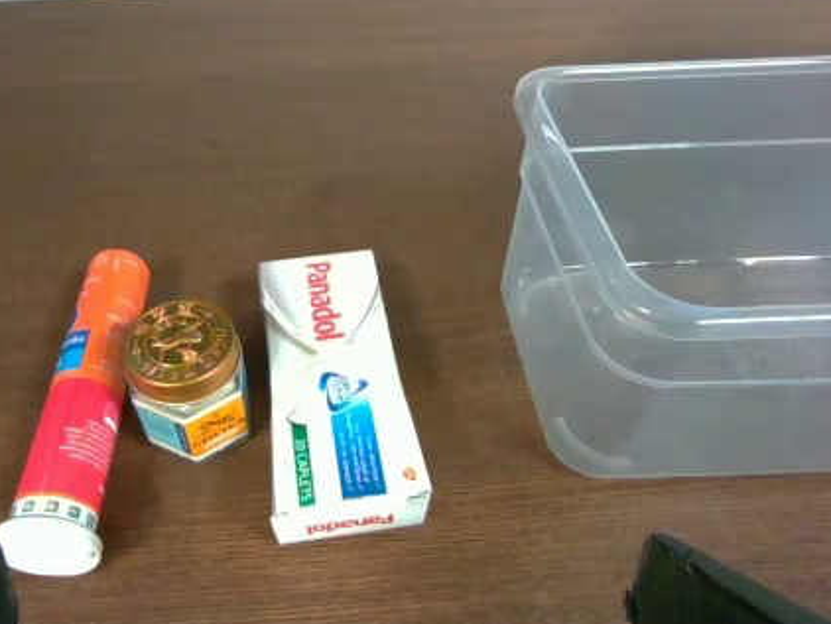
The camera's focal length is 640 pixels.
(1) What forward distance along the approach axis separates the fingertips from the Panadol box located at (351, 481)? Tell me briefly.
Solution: Approx. 9.7cm.
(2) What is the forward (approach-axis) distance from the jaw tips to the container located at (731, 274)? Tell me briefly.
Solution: 22.4cm or so.
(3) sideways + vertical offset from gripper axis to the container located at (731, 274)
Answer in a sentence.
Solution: Shift 19.6cm to the right and 3.2cm down.
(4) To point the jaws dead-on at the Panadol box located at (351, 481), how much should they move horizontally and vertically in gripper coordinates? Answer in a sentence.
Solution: You'd move 0.7cm to the right and 5.8cm down.
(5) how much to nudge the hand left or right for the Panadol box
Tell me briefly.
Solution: Around 0.7cm to the right.
